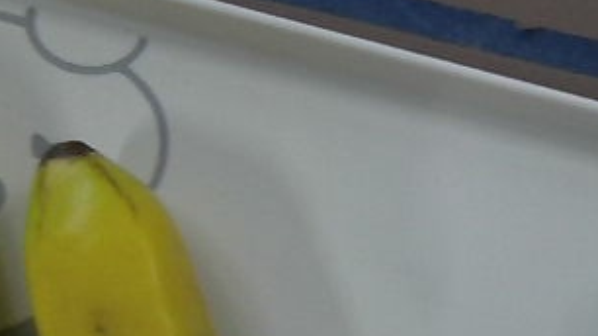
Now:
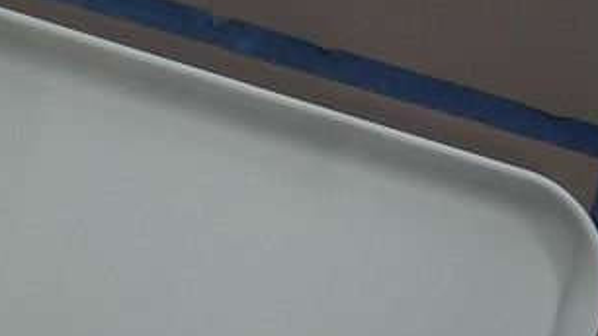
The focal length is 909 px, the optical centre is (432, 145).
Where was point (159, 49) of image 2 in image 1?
[572, 93]
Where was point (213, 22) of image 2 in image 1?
out of view
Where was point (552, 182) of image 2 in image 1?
out of view
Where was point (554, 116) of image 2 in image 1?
out of view
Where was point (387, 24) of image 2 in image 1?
out of view
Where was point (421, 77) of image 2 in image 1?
out of view
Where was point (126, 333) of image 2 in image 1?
out of view
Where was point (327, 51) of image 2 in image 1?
out of view
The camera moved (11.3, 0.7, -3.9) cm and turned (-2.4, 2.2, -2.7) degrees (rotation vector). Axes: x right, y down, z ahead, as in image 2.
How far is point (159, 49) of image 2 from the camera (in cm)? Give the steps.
Same point in image 1: (572, 93)
Lens distortion: small
Corrected for the turn = (572, 93) rotated by (2.4, -2.2, 2.7) degrees = (540, 61)
Shift in x = 540 - 159 = 381 px
Pixels from centre = 540 - 432 = 108 px
Depth = (focal length · move right - pixels from centre · move ahead) / shift = (909 · 11.3 - 108 · (-3.9)) / 381 = (10271.7 - (-421.2)) / 381 = 10692.9 / 381 = 28.1 cm
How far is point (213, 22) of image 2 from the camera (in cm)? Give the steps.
Same point in image 1: out of view, so can't triangulate
Estimated depth ≈ 28.2 cm
